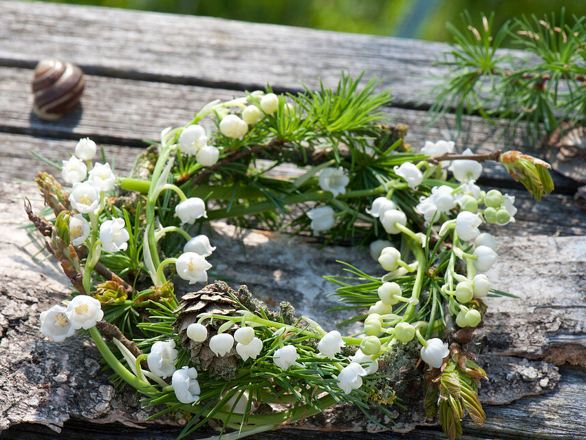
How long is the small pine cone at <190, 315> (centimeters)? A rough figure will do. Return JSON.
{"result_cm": 3}
